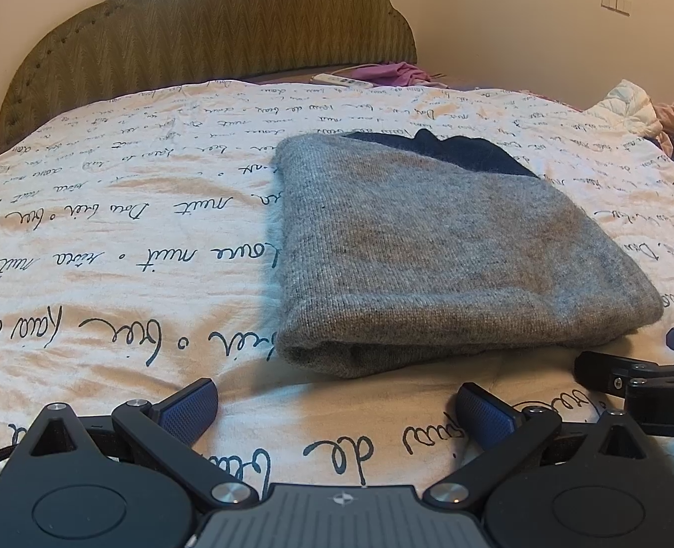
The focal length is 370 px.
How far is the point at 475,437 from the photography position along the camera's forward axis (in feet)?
0.362

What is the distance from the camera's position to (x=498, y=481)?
0.060 meters

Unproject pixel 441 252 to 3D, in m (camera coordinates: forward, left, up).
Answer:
(0.158, -0.045, 0.010)

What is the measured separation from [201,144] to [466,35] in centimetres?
206.6

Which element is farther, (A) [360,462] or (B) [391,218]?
(B) [391,218]

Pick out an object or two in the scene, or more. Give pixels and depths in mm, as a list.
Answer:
- folded grey sweater (446, 258): 156 mm
- bedspread (97, 263): 195 mm

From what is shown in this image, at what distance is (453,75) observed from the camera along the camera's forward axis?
1925mm

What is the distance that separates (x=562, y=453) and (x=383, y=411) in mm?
70

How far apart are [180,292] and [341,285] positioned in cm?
9.2

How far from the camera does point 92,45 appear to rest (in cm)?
66.9

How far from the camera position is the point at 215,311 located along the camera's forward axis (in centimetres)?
16.8

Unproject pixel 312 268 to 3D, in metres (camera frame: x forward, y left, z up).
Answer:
(0.138, 0.009, 0.002)

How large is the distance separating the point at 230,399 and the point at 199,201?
171 millimetres

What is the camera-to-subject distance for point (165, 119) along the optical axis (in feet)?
1.565

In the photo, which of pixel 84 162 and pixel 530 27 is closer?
pixel 84 162

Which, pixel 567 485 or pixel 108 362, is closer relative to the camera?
pixel 567 485

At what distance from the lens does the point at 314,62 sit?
1.355 meters

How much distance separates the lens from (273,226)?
0.232m
